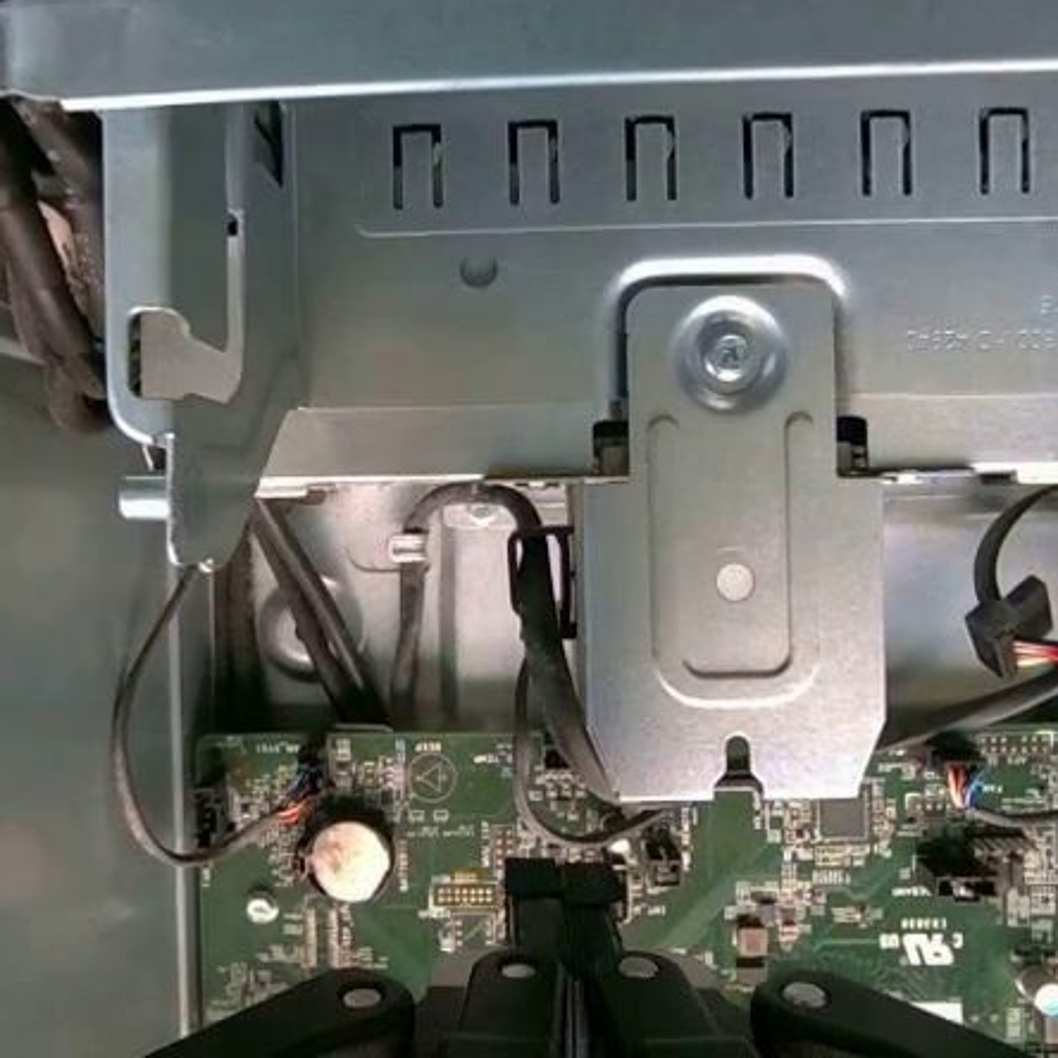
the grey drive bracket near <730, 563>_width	4.8 cm.
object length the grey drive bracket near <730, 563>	7.3 cm.
